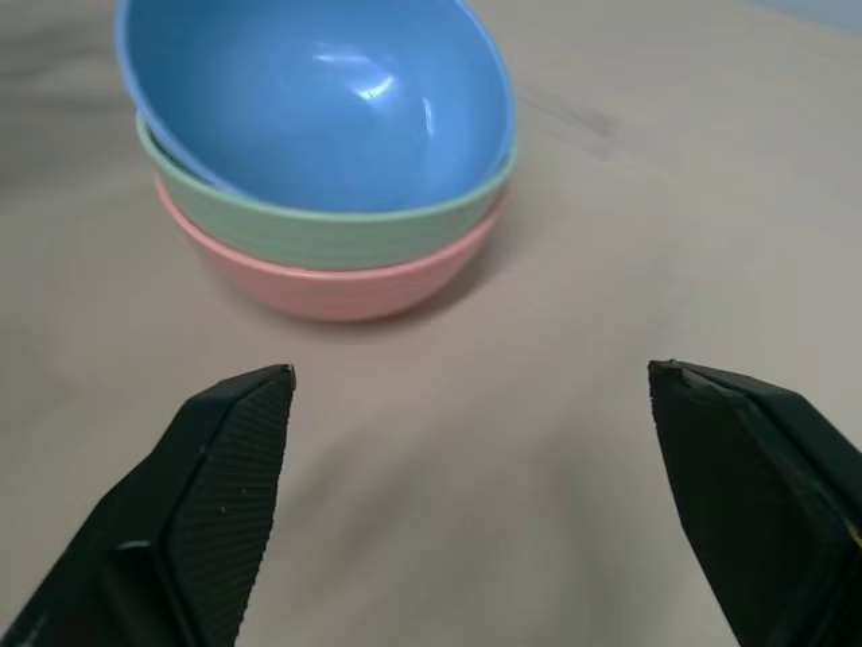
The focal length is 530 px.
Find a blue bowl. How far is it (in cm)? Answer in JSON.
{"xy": [317, 101], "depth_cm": 24.4}
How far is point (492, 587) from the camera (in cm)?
16.2
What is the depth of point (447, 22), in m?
0.229
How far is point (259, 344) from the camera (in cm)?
21.3
